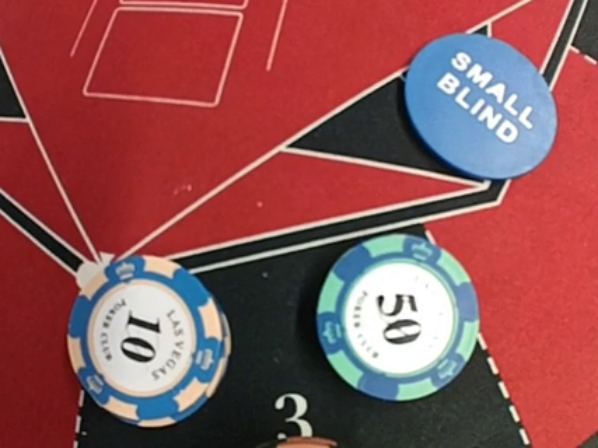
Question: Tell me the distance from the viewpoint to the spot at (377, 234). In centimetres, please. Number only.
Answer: 12.4

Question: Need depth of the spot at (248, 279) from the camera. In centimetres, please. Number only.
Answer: 12.2

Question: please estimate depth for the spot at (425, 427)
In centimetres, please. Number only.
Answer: 11.2

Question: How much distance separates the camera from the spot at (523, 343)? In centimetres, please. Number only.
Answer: 11.6

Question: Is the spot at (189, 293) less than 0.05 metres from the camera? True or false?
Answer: false

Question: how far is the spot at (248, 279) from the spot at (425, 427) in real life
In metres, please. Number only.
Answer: 0.061

